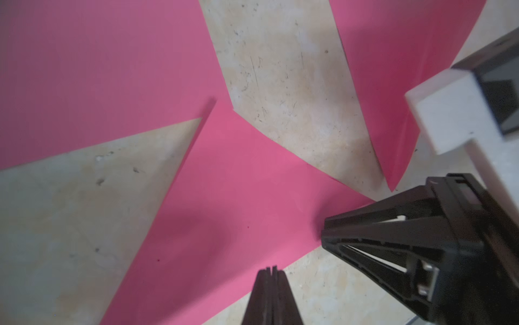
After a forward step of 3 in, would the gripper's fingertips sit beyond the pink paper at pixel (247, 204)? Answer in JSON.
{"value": true}
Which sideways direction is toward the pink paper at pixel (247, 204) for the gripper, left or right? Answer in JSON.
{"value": "left"}
